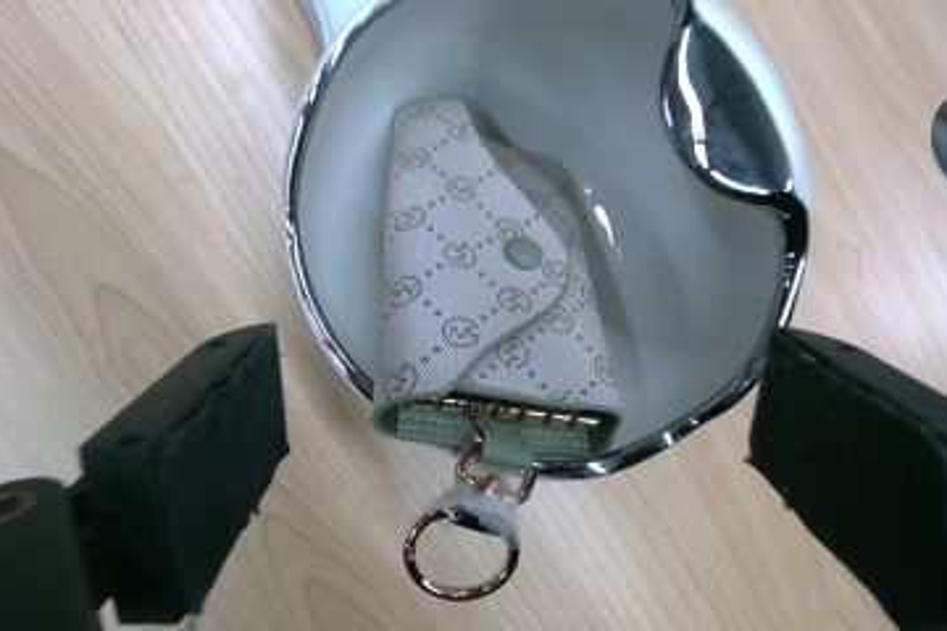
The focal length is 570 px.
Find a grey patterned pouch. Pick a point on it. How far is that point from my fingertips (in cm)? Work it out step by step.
Where the fingertips would meet: pixel (512, 348), depth ~ 11.2 cm
Grey patterned pouch: pixel (493, 348), depth ~ 13.4 cm
Forward = object depth - fingertip depth = 13.4 - 11.2 = 2.2 cm
Right of the fingertips ~ -0.3 cm
Down from the fingertips ~ 0.1 cm
Distance = sqrt(forward**2 + right**2 + down**2) = sqrt(2.2**2 + (-0.3)**2 + 0.1**2) = 2.2 cm
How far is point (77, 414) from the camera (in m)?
0.190
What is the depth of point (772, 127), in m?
0.120
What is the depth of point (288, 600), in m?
0.203
